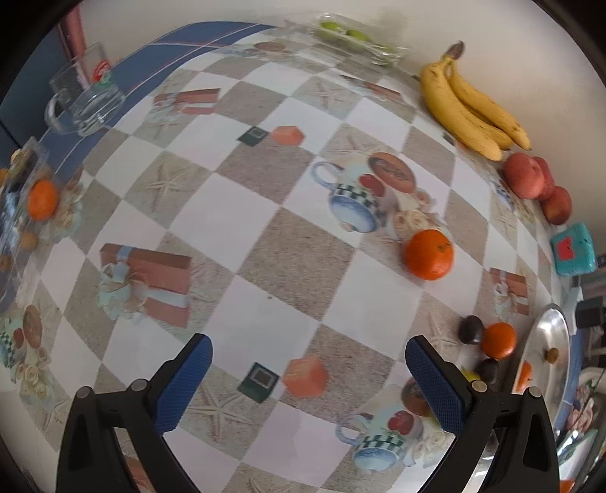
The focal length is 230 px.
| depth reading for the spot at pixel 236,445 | 4.9 inches. |
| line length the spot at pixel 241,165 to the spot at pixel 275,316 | 4.9 inches. |
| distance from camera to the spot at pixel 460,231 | 7.7 inches. |
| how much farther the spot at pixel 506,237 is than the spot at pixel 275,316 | 2.2 inches. |
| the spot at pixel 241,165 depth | 6.9 inches. |
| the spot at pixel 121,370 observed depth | 4.8 inches. |
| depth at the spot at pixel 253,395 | 5.3 inches. |
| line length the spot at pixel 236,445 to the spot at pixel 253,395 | 1.8 inches. |
